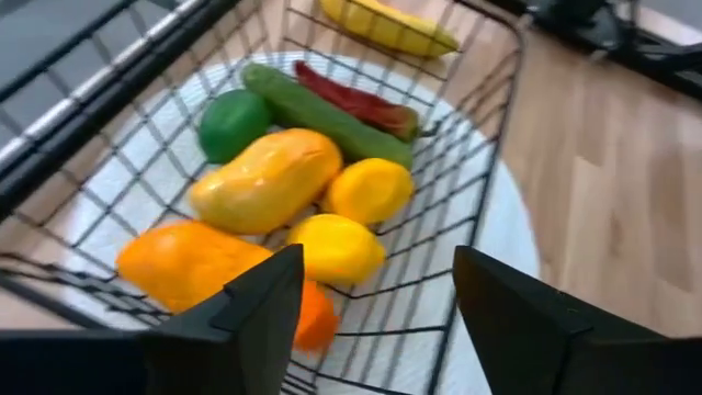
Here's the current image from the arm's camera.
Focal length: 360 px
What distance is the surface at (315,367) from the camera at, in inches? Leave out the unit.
9.4

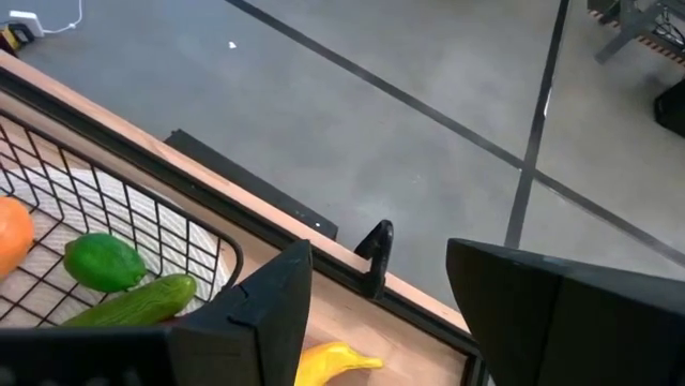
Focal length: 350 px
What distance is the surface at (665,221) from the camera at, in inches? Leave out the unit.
78.8

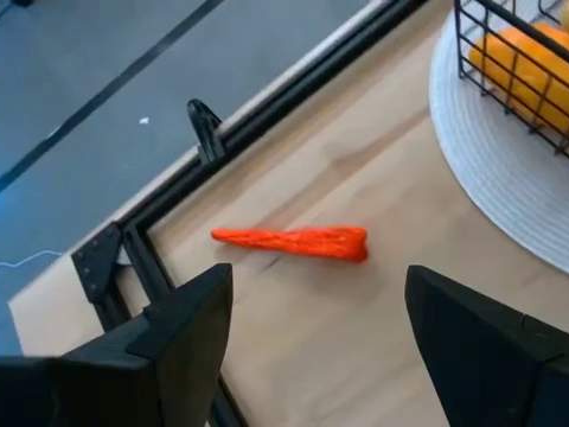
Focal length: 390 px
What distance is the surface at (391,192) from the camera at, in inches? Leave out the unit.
13.0

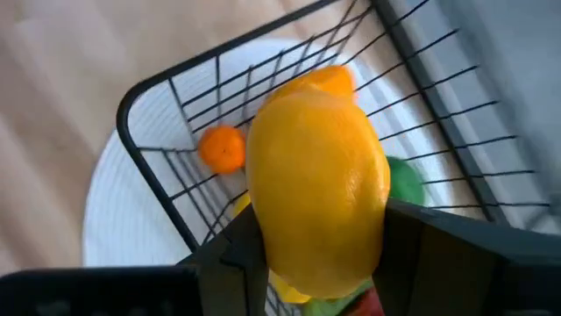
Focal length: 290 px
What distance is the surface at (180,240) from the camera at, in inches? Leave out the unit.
10.0

